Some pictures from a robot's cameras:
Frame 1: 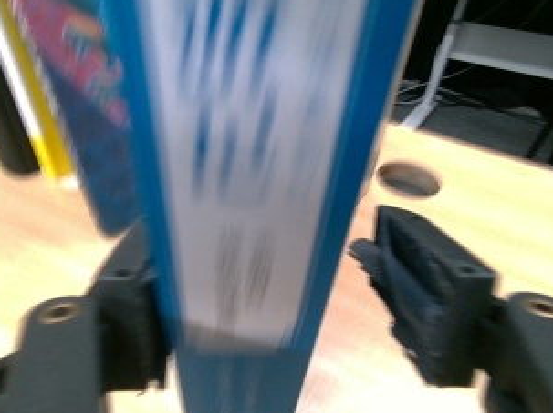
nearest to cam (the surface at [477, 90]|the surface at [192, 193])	surface at [192, 193]
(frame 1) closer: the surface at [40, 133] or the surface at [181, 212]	surface at [181, 212]
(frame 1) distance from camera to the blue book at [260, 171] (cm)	6
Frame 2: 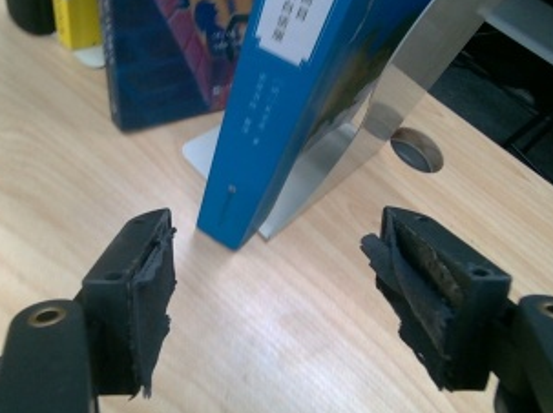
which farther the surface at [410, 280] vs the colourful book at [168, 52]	colourful book at [168, 52]
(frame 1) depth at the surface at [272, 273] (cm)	8
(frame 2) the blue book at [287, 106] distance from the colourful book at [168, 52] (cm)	12
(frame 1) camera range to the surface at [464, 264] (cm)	7
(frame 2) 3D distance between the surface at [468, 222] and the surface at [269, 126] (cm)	21
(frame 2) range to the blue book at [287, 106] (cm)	15
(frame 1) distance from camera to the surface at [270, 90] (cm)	5
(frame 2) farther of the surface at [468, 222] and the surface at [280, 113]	surface at [468, 222]
